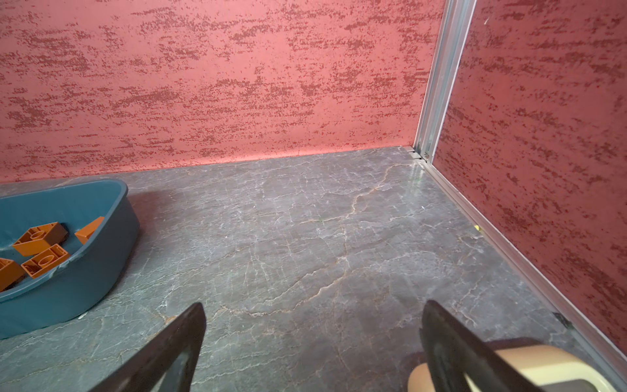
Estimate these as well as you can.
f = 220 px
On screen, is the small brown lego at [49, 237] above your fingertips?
yes
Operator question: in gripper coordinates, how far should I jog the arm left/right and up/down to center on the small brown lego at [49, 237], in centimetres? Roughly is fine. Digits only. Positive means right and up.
[-33, -9]
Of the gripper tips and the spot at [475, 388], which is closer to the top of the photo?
the gripper tips
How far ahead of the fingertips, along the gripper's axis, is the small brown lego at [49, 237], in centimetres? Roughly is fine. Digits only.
16
